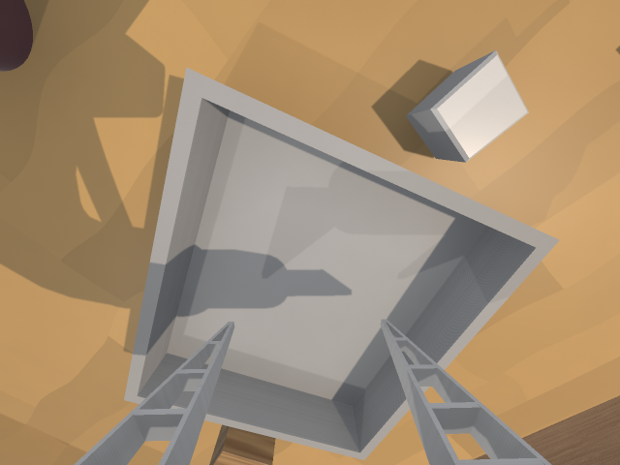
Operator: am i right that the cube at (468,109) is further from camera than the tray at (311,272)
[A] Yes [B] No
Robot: [B]
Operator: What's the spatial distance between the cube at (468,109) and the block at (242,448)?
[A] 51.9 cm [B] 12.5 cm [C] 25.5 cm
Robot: [C]
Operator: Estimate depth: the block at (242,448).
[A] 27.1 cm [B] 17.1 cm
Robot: [B]
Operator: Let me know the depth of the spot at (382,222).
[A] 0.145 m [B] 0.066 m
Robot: [A]
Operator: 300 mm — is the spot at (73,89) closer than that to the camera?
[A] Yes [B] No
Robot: [A]
